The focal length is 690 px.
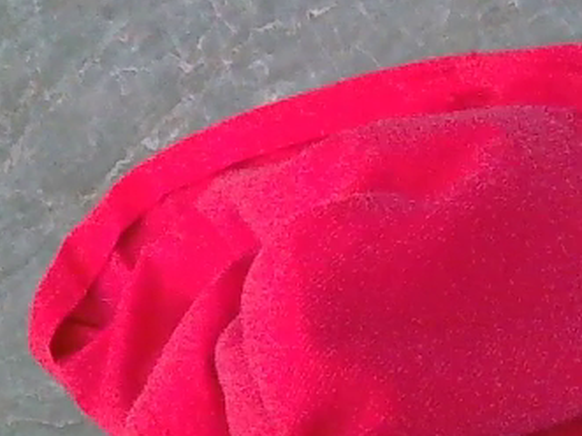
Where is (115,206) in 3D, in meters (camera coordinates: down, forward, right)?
(-0.006, 0.363, -0.092)

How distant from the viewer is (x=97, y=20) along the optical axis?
42.8 centimetres

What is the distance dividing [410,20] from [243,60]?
94 millimetres

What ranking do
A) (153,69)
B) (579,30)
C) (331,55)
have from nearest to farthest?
(579,30) → (331,55) → (153,69)

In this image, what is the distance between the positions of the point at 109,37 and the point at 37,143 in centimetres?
8.6

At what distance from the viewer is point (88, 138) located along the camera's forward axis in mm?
426

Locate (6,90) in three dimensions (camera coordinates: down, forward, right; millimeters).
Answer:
(-86, 469, -192)

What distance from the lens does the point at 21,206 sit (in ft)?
1.490

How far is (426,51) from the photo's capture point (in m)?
0.318

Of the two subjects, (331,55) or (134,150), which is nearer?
(331,55)

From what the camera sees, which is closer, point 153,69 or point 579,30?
point 579,30

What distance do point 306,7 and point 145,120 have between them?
11.7 cm

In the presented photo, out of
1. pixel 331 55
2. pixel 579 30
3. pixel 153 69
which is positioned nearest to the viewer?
pixel 579 30

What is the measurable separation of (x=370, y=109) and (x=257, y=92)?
0.085 meters

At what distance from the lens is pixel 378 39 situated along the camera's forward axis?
1.085 ft

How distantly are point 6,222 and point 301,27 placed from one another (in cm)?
24.4

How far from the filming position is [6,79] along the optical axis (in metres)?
0.469

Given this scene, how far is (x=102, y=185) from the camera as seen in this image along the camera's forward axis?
1.372ft

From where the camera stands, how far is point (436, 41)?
0.316 metres

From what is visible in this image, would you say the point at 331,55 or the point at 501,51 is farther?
the point at 331,55

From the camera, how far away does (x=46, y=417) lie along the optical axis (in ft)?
1.416

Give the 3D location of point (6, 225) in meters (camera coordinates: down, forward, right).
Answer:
(0.006, 0.460, -0.190)

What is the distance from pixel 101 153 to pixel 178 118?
62 mm
